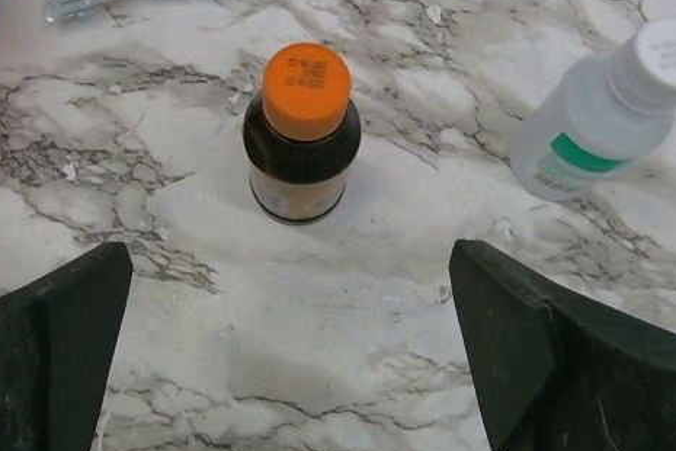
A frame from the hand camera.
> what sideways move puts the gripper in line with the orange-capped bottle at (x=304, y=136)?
4mm right
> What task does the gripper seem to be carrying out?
It seems to be approaching a bottle to pick it up.
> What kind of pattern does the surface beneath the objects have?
Marble-like veining
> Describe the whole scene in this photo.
A dark bottle with an orange cap stands on a light, marble-patterned surface, with a translucent white bottle to its right. Two dark gripper fingers reach in from the lower left and lower right. Part of a clear or silvery item is visible at the top left edge.
